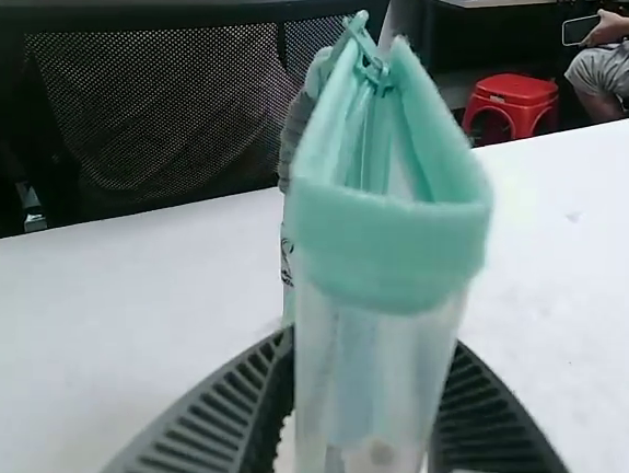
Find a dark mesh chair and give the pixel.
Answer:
(153,100)

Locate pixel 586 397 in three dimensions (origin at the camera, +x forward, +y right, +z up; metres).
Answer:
(0.264, 0.144, -0.085)

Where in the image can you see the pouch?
(376, 263)

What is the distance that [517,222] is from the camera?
0.370m

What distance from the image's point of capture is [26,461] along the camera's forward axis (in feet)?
0.779

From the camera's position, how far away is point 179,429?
0.308 ft

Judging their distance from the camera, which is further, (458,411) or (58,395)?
(58,395)

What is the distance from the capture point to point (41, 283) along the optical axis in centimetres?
32.0

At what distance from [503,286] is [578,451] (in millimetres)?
107

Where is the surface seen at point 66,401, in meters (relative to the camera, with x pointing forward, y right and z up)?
(0.261, -0.129, -0.086)

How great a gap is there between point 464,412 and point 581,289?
0.881ft

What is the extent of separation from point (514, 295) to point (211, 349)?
19.0 cm

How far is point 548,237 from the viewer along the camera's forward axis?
358mm

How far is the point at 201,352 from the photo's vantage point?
287 mm

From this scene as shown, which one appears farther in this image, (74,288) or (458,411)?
(74,288)

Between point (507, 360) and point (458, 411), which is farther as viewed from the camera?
point (507, 360)

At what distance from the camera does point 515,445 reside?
0.086 m

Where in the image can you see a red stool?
(513, 100)

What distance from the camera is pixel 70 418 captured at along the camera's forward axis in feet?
0.833
